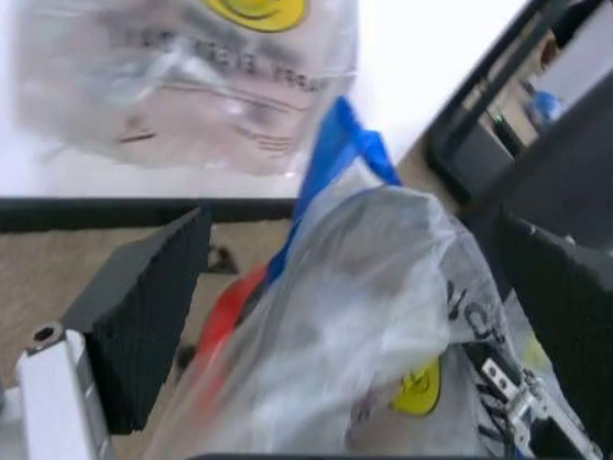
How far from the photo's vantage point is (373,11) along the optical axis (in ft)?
1.49

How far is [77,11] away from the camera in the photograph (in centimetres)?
26.9

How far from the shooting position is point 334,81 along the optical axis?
0.41m

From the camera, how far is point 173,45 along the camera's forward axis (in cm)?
32.2

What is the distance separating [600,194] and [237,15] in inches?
25.96

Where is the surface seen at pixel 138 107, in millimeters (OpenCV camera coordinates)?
(-154, -84, 331)

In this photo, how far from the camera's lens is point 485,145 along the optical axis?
1355mm

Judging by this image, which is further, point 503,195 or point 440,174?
point 440,174

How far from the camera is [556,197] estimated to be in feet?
2.17

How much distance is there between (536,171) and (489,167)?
62.6cm

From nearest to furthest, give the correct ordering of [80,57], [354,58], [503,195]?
[80,57]
[354,58]
[503,195]

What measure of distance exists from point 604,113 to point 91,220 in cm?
84.1

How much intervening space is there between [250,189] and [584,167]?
0.60 m

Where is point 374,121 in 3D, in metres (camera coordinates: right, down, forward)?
(0.122, -0.143, 0.624)

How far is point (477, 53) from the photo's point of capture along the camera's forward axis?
0.61 metres

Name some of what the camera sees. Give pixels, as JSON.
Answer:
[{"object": "bag", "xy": [356, 317]}]

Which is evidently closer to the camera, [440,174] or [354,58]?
[354,58]

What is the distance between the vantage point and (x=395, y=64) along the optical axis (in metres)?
0.54
